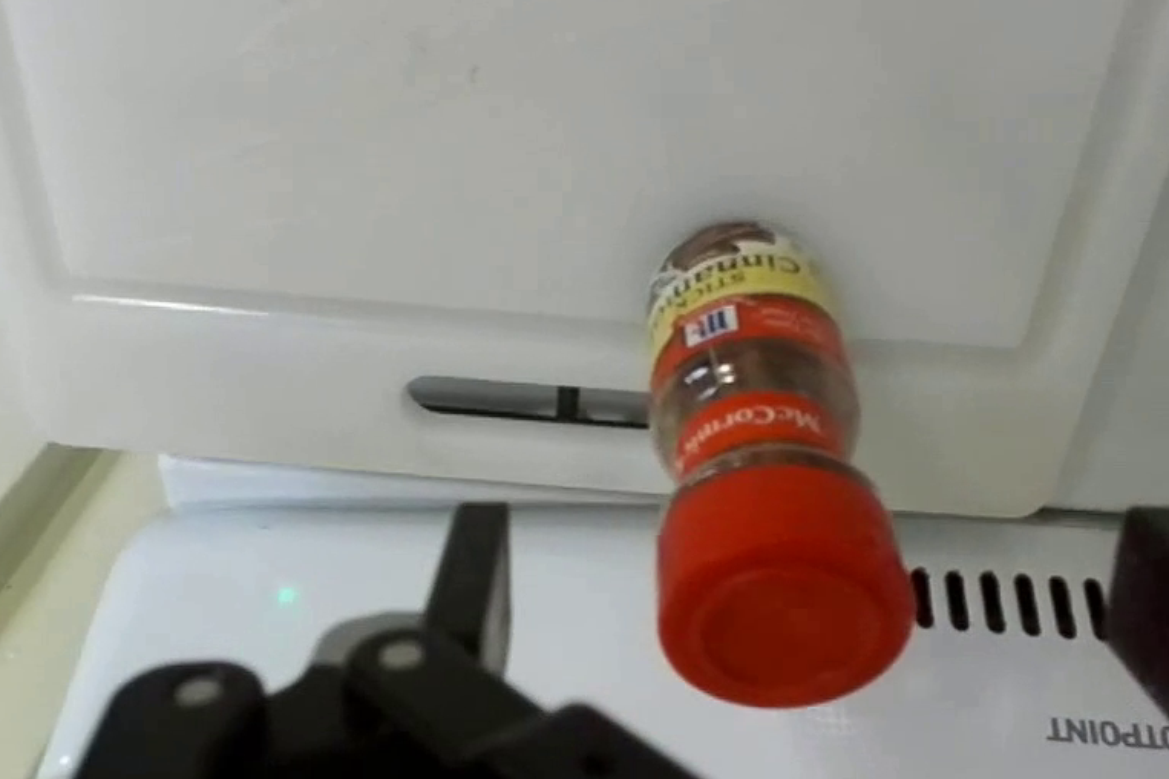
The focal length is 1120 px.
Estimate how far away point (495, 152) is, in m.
0.261
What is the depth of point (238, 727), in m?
0.102
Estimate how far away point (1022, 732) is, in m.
0.321
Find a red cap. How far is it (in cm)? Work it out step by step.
Location: (788, 591)
Edges: (659, 589), (911, 582)
Apparent span = √((911 - 659)² + (589 - 582)²) = 252 px
Actual span ≈ 4.1 cm
Depth = focal length · actual span / apparent span = 1120 · 4.1 / 252 = 18.2 cm
